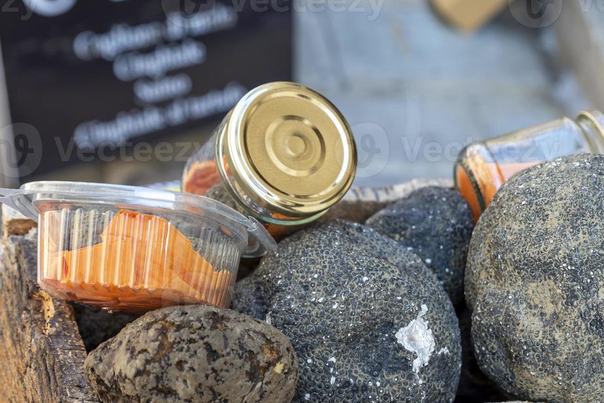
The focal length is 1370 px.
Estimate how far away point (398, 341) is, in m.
0.733
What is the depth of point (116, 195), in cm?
68.4
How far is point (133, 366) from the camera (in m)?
0.668
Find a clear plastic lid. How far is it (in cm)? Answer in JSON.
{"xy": [140, 202], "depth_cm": 68.5}
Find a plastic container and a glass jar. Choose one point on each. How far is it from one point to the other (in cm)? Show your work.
Plastic container: pixel (135, 243), depth ≈ 69.1 cm
Glass jar: pixel (277, 157), depth ≈ 74.4 cm
Offset across the image ≈ 8.3 cm
Depth offset = 74.4 − 69.1 = 5.3 cm
Total distance = √(offset across the image² + depth offset²) = √(8.3² + 5.3²) = 9.8 cm
